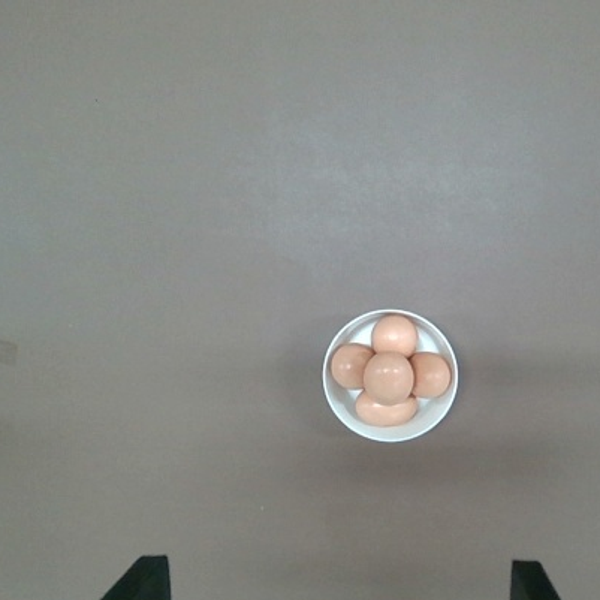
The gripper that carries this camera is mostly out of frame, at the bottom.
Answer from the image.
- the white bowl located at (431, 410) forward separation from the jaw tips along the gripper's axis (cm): 36.0
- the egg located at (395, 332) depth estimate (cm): 50.2
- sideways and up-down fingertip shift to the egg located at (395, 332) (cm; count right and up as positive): 2.4, 4.5
